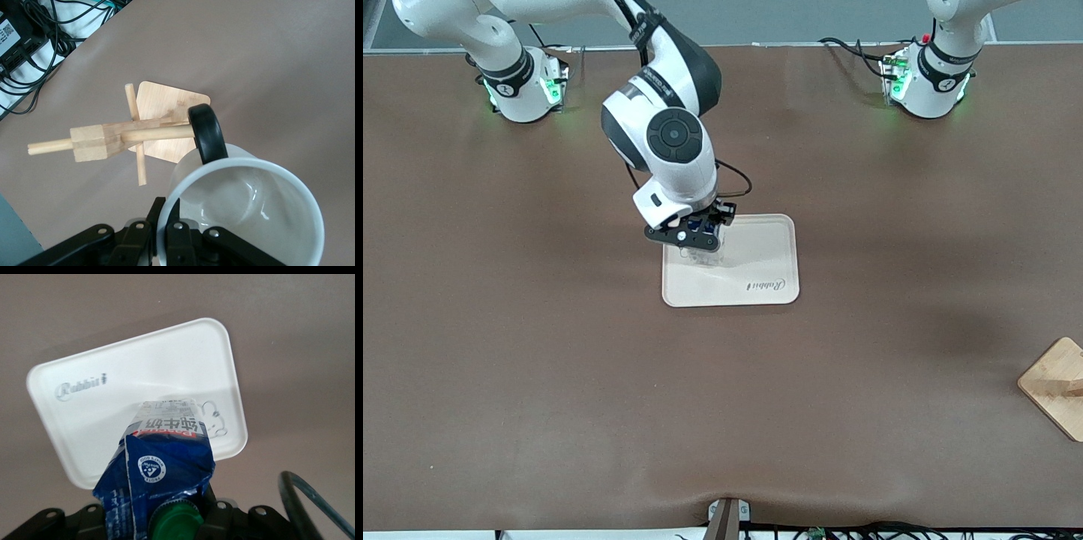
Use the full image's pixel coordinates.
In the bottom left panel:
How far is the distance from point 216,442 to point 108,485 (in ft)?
0.839

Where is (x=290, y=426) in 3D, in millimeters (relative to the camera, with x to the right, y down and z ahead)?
(184, 30, 351)

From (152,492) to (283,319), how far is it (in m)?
0.305

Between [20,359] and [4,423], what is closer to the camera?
[20,359]

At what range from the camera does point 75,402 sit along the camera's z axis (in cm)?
33.4

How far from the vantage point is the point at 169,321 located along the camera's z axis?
12.05 inches

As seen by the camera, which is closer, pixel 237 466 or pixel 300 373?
pixel 300 373

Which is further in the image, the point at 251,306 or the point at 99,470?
the point at 99,470

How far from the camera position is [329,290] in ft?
0.970

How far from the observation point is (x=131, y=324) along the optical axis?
0.307 metres

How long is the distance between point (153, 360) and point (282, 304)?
0.656 feet

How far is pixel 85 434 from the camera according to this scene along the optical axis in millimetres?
349

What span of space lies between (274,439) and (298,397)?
0.252 feet

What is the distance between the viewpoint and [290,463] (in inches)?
14.59

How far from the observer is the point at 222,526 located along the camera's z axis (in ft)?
0.301

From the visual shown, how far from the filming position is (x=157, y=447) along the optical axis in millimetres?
135

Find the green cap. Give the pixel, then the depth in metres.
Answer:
[172, 522], 0.107 metres

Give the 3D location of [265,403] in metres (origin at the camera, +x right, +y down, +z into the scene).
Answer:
(0.138, -0.007, 0.340)
